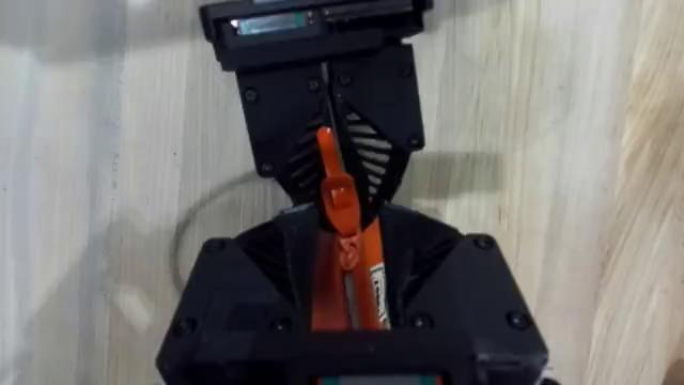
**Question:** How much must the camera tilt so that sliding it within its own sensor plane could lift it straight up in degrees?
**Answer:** 85

